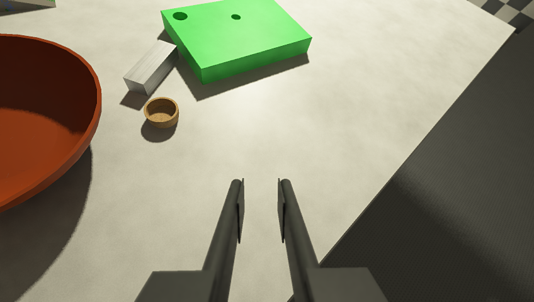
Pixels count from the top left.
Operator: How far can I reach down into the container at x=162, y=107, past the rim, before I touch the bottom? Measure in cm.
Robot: 1.0
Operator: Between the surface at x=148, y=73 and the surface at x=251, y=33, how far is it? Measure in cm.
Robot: 13.7
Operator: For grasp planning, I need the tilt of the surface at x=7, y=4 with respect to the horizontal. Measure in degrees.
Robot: 90
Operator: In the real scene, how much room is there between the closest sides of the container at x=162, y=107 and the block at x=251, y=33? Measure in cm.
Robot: 4.5
